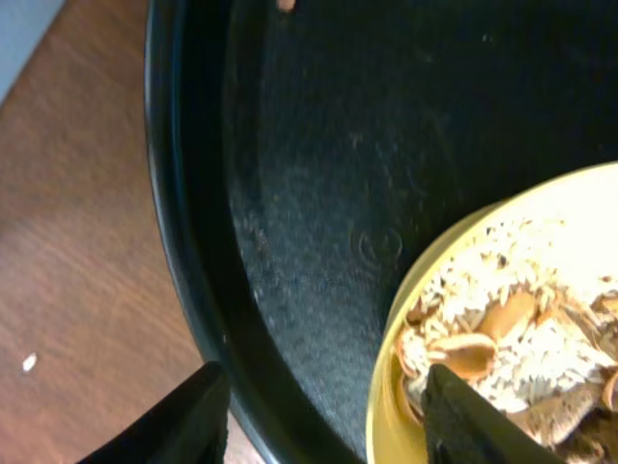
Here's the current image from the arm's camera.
Operator: Is it more than 6 centimetres from the camera to the point at (590,291)?
Robot: yes
Operator: Estimate how far from the lens the point at (166,311) is.
Robot: Around 14.6 centimetres.
Operator: Camera-to-point at (504,83) range?
Robot: Maybe 12.5 centimetres.
Operator: From where this photo was taken, how far away is the point at (595,322)?
Robot: 11.9 centimetres.
Operator: Guess how far the point at (455,294) is from the lens.
Robot: Around 12.2 centimetres.
Operator: How far back from the lens is the point at (572,279)?
Robot: 12.1 centimetres, roughly.
Operator: Depth to the point at (537,377), please.
Robot: 11.6 centimetres.
